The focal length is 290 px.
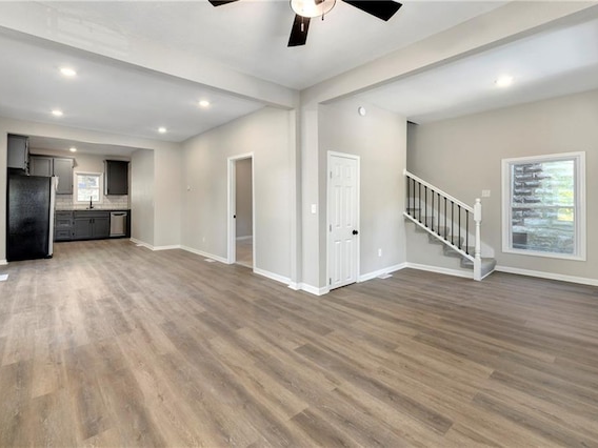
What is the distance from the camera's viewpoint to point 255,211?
5.29m

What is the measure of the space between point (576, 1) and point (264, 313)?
12.2ft

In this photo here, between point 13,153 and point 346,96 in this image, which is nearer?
point 346,96

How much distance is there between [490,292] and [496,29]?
3.26 metres

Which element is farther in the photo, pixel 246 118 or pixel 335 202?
pixel 246 118

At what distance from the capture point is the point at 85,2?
92.4 inches

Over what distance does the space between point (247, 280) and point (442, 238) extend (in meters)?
3.51

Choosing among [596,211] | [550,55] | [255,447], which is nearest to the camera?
[255,447]

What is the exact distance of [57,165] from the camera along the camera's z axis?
8.15 meters

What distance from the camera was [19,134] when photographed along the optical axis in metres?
5.73

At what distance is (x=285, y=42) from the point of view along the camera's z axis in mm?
2993

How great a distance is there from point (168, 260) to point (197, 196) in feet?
5.58

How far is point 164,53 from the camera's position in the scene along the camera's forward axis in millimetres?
2961

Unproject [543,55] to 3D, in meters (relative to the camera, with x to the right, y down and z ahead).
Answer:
(2.74, -1.90, 3.42)

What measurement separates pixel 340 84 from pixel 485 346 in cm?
322

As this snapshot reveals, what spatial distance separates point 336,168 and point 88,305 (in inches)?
146

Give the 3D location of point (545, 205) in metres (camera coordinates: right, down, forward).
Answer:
(4.11, -0.31, 5.08)

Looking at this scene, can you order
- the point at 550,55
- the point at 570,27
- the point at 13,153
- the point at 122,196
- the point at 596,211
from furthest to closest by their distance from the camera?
the point at 122,196 → the point at 13,153 → the point at 596,211 → the point at 550,55 → the point at 570,27

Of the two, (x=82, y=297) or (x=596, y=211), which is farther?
(x=596, y=211)

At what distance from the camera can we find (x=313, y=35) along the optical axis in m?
2.86

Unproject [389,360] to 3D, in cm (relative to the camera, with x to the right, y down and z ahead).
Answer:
(72, 111, 242)

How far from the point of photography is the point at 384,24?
2.71 m

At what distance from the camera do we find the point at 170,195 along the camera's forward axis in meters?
7.75
